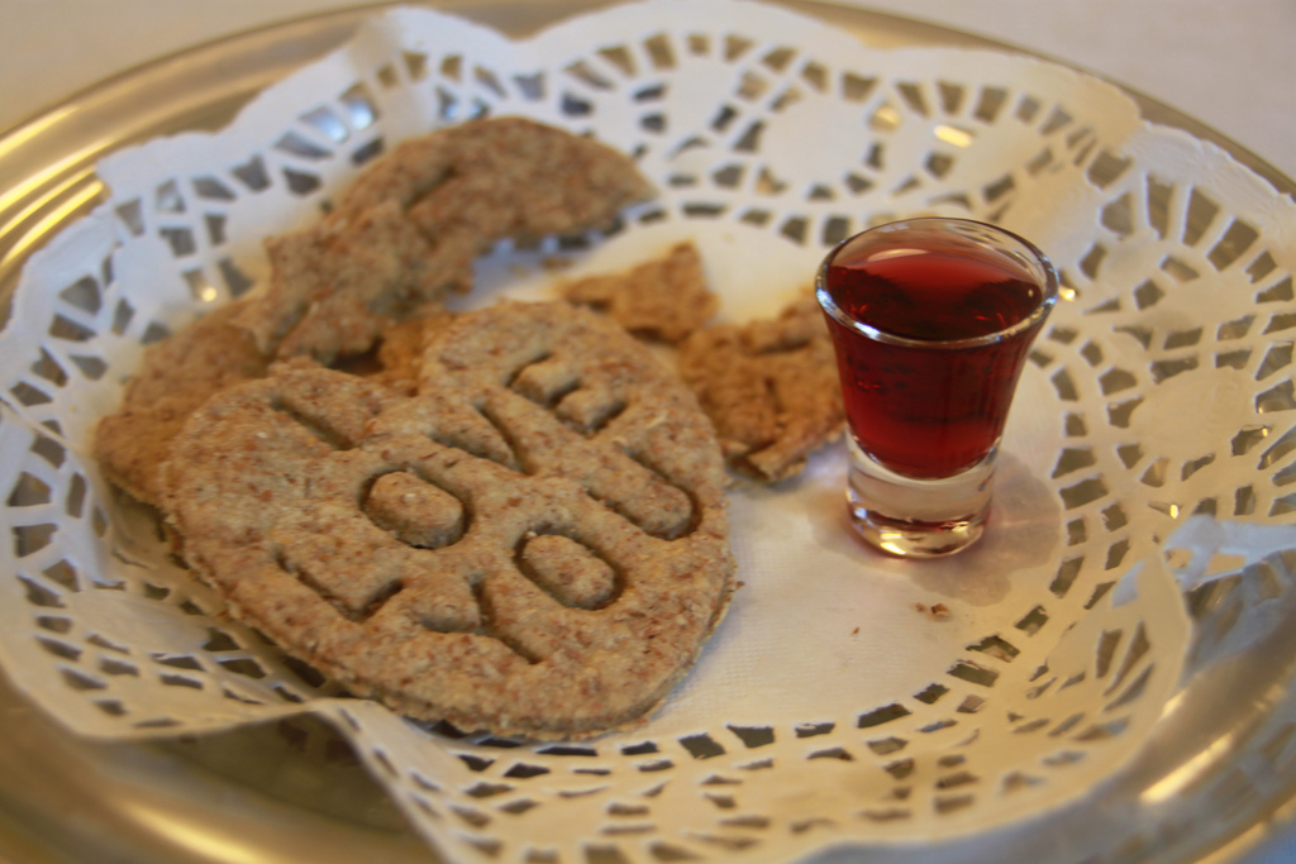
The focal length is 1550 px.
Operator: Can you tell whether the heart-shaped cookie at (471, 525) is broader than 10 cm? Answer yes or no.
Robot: no
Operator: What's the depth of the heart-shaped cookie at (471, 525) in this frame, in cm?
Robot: 20.6 cm.
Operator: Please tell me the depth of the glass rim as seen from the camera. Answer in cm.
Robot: About 22.3 cm from the camera.
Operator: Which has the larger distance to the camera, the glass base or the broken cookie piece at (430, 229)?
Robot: The broken cookie piece is further.
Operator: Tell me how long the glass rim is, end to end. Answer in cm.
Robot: I'd say 3.3 cm.
